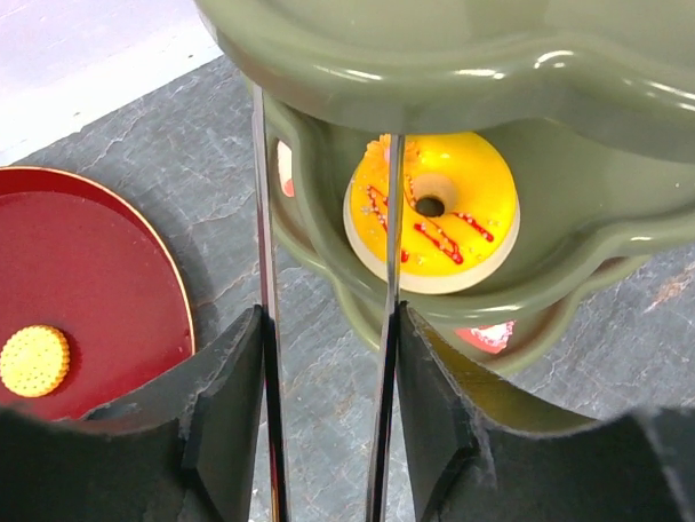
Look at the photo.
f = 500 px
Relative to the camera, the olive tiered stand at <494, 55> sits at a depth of 94 mm.
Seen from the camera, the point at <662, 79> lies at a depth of 90 mm.
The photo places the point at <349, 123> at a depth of 108 mm.
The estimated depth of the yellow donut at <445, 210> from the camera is 195 mm.
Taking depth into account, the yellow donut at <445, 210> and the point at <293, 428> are 195 mm apart.
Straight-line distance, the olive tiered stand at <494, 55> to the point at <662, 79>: 30 mm.
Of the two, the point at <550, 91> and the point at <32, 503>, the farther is the point at <550, 91>.
